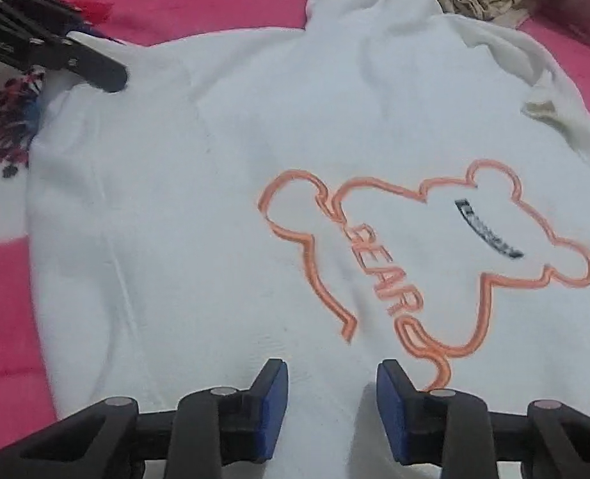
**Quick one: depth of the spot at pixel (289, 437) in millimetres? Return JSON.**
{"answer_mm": 138}

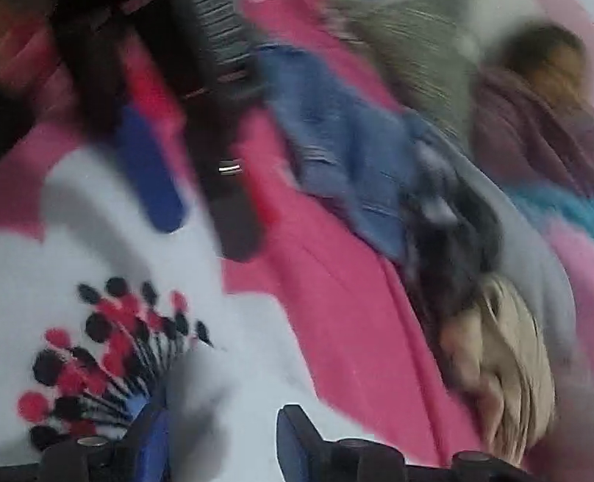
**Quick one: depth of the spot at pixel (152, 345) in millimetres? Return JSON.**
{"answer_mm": 197}

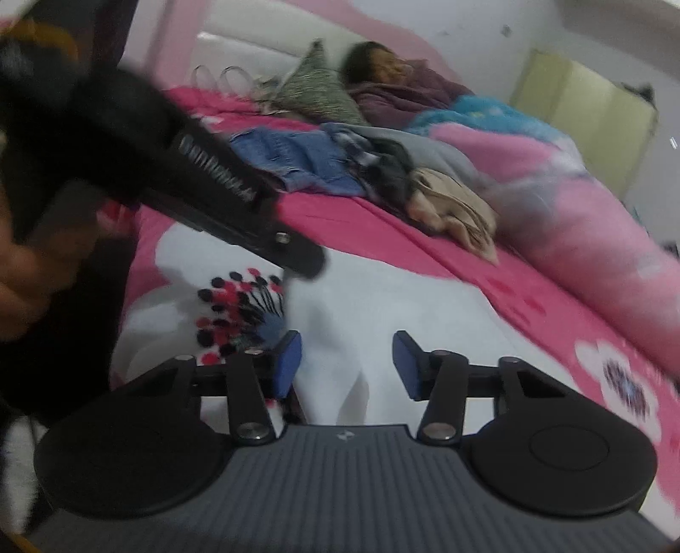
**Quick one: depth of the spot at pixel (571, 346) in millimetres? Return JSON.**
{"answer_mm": 382}

